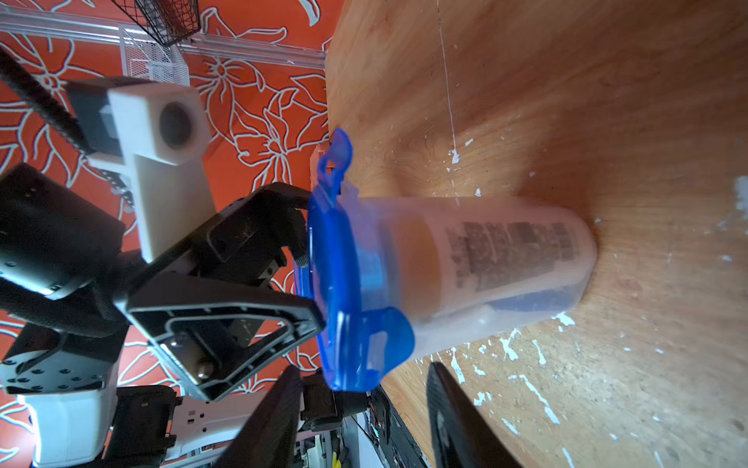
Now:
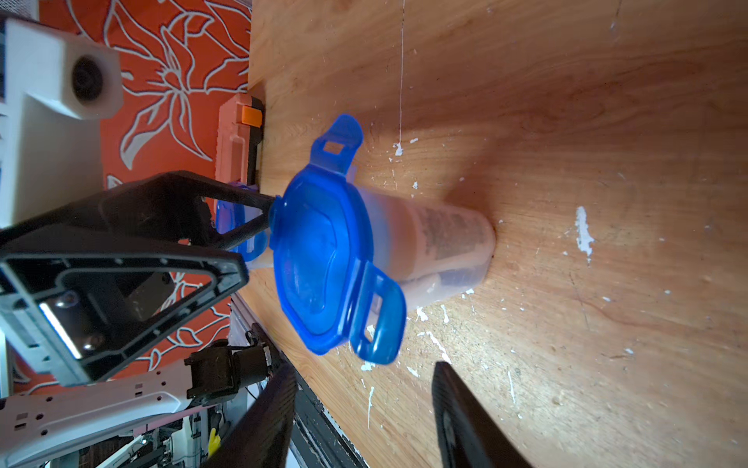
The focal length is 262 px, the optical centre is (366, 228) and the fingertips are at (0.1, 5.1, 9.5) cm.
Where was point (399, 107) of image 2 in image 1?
[449, 110]
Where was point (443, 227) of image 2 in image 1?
[491, 247]
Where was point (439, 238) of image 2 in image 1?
[483, 263]
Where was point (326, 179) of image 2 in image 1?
[323, 210]
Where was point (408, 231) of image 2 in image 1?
[429, 259]
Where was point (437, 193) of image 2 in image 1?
[504, 197]
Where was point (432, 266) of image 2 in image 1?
[474, 299]
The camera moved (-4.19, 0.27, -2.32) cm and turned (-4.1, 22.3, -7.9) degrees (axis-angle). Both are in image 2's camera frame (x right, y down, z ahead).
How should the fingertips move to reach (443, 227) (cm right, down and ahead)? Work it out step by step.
Match in image 1: (491, 247)
Lens distortion: small
Without the rotation = (491, 247) rotated by (4.1, -22.3, 7.9) degrees = (379, 236)
Shift in x = 379 - 443 = -64 px
Pixels from centre = 379 - 366 = 13 px
Depth = (focal length · move right - pixels from centre · move ahead) / shift = (262 · (-4.19) - 13 · (-2.32)) / (-64) = (-1097.78 - (-30.16)) / (-64) = -1067.62 / (-64) = 16.7 cm
Right of the camera = (x - centre x) · depth / focal length = (443 - 366) · 16.7 / 262 = 4.9 cm
Down from the camera = (y - centre y) · depth / focal length = (227 - 228) · 16.7 / 262 = -0.1 cm
From the fingertips = (right, down, depth) - fingertips = (4.9, -0.1, 16.7) - (0.1, 5.1, 9.5) = (4.8, -5.2, 7.2) cm
Between the fingers? no
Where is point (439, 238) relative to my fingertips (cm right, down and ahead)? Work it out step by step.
Match in image 1: (483, 263)
Lens distortion: small
Without the rotation = (483, 263) rotated by (4.1, -22.3, 7.9) degrees = (370, 249)
Shift in x = 370 - 439 = -69 px
Pixels from centre = 370 - 366 = 4 px
Depth = (focal length · move right - pixels from centre · move ahead) / shift = (262 · (-4.19) - 4 · (-2.32)) / (-69) = (-1097.78 - (-9.28)) / (-69) = -1088.5 / (-69) = 15.8 cm
Right of the camera = (x - centre x) · depth / focal length = (439 - 366) · 15.8 / 262 = 4.4 cm
Down from the camera = (y - centre y) · depth / focal length = (238 - 228) · 15.8 / 262 = 0.6 cm
From the fingertips = (right, down, depth) - fingertips = (4.4, 0.6, 15.8) - (0.1, 5.1, 9.5) = (4.3, -4.5, 6.3) cm
Between the fingers? no
